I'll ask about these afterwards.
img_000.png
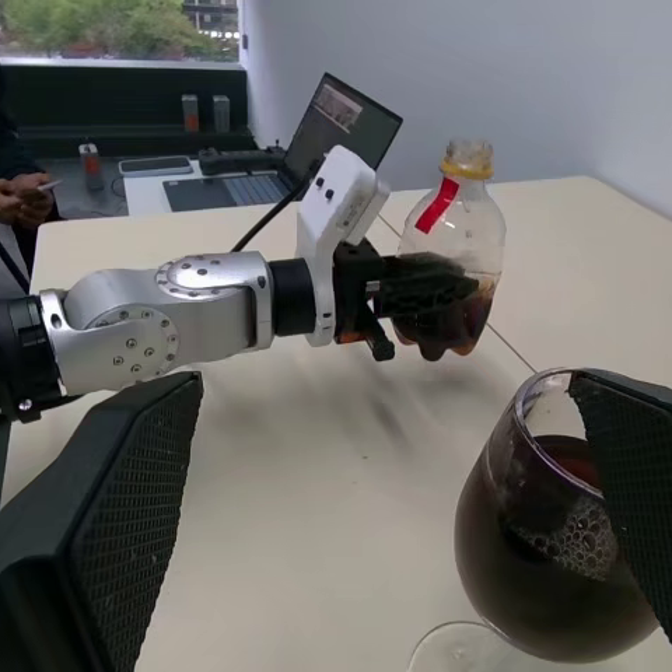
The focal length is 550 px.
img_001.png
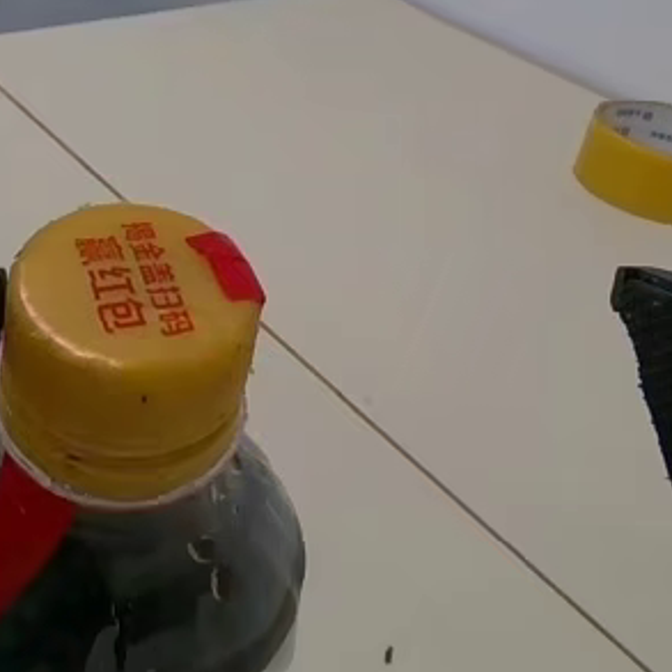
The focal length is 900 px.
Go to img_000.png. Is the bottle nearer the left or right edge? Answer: right
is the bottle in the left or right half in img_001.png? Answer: left
